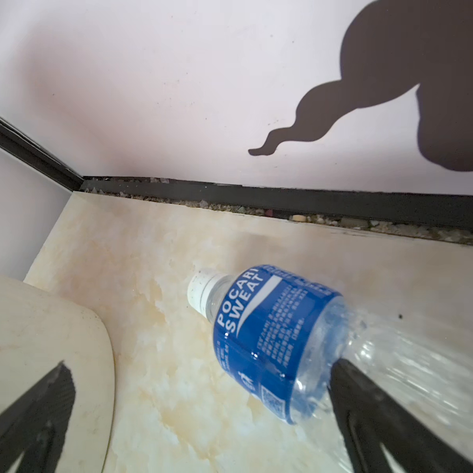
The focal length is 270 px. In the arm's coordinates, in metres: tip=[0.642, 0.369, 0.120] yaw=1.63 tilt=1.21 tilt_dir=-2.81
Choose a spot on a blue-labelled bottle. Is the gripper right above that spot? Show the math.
Blue-labelled bottle: pixel (271, 340)
Spot straight below the gripper: (250, 390)
Offset right in the image: about 0.017 m
Offset up in the image: about 0.015 m
Image right, in the arm's axes = (cos(yaw), sin(yaw)) = (cos(1.63), sin(1.63)) = (-0.059, 0.998)
Image up, in the arm's axes = (-sin(yaw), cos(yaw)) = (-0.998, -0.059)
Move = offset right * image right + offset up * image up = 0.017 * (-0.059, 0.998) + 0.015 * (-0.998, -0.059) = (-0.016, 0.016) m
Target = tip + move = (0.642, 0.369) + (-0.016, 0.016) = (0.626, 0.385) m
Distance to move = sqrt((-0.016)^2 + 0.016^2) = 0.023 m
Lined up (within 0.02 m)? 0.023 >= 0.02, so no
